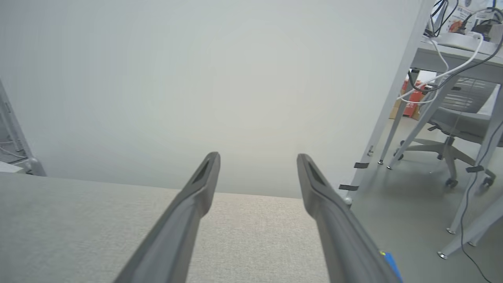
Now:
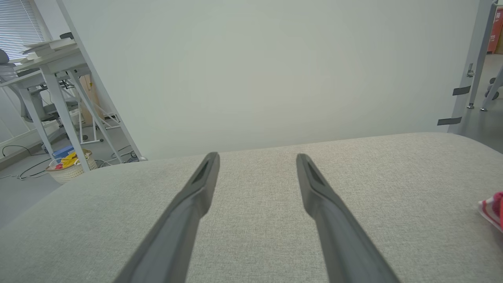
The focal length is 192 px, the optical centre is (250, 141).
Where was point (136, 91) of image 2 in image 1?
[37, 83]
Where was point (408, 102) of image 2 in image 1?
[317, 165]
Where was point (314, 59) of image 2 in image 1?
[242, 106]
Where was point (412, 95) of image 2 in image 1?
[321, 160]
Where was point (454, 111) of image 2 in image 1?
[353, 180]
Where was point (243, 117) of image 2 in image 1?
[162, 143]
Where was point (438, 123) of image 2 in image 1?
[340, 187]
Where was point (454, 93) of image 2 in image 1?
[355, 166]
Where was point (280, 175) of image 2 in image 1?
hidden
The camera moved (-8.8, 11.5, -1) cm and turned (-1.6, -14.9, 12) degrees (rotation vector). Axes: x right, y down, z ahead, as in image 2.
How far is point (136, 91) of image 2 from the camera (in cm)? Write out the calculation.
Match in image 1: (37, 83)
Lens distortion: too large to triangulate
Estimated depth ~ 71.5 cm
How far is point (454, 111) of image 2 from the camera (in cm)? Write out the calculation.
Match in image 1: (353, 180)
Lens distortion: too large to triangulate
Estimated depth ~ 54.5 cm
